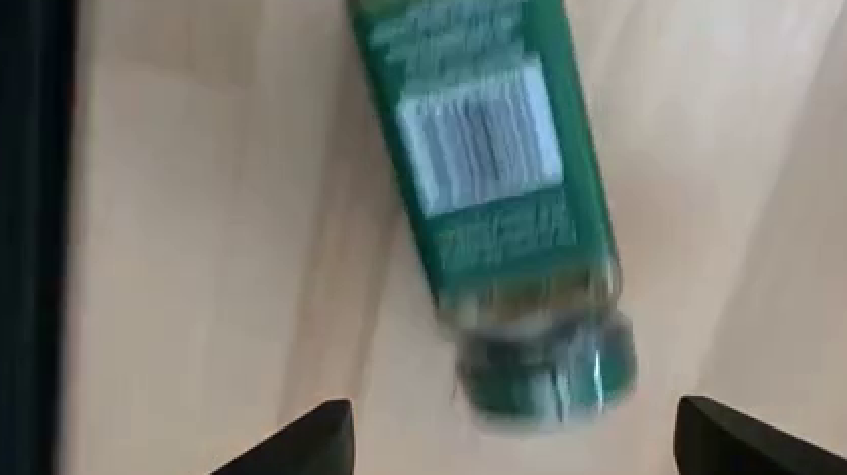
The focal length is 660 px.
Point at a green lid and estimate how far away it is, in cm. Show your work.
Pixel: (550, 376)
Edges: (465, 388), (635, 359)
Span in pixels = √((635 − 465)² + (388 − 359)²) = 172 px
Actual span ≈ 4.0 cm
Depth = focal length × actual span / span in pixels = 660 × 4.0 / 172 = 15.3 cm
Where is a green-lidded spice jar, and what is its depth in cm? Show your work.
Pixel: (457, 13)
Edges: (405, 199), (594, 156)
Span in pixels = √((594 − 405)² + (199 − 156)²) = 194 px
Actual span ≈ 4.0 cm
Depth = focal length × actual span / span in pixels = 660 × 4.0 / 194 = 13.6 cm
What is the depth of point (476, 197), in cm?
13.5
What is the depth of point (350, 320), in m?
0.194
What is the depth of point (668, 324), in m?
0.186
